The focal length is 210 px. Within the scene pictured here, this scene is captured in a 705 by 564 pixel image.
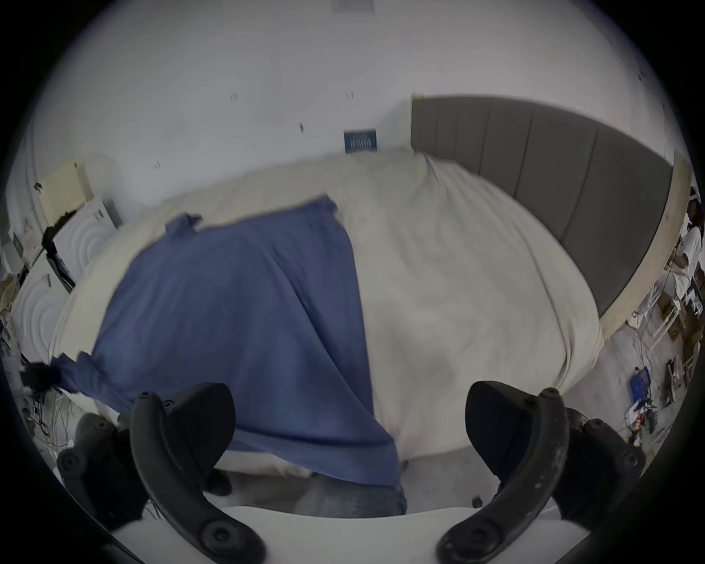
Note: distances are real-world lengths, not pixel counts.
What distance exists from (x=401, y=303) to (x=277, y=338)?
164mm

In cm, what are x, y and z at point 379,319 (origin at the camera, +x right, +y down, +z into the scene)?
(3.3, 4.5, 25.4)

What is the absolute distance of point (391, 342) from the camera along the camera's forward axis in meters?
0.231

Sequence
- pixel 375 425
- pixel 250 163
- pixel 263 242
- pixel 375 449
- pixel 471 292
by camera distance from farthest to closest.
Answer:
pixel 250 163
pixel 263 242
pixel 471 292
pixel 375 425
pixel 375 449

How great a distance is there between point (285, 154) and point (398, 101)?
0.692 m

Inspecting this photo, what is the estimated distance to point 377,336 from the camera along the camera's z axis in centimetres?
23.9

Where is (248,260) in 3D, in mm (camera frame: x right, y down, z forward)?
(-187, -40, 344)

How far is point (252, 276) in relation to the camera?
31.7cm

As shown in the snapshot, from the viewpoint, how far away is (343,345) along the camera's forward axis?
0.758ft

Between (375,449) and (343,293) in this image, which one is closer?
(375,449)

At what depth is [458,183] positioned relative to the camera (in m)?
0.477

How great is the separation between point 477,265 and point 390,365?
0.214 meters

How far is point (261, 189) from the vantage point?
2.016 feet

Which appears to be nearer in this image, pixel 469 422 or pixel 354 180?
pixel 469 422

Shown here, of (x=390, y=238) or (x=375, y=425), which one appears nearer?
(x=375, y=425)

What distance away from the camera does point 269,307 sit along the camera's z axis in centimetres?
27.4

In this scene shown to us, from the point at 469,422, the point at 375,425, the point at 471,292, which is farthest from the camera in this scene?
the point at 471,292

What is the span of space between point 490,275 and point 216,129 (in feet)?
4.466

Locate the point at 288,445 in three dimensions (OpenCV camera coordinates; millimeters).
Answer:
(-59, 149, 147)

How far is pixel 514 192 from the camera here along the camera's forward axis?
0.364 meters

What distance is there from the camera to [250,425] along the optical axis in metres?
0.158

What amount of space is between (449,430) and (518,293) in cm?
21.7

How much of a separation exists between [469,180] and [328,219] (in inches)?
16.15
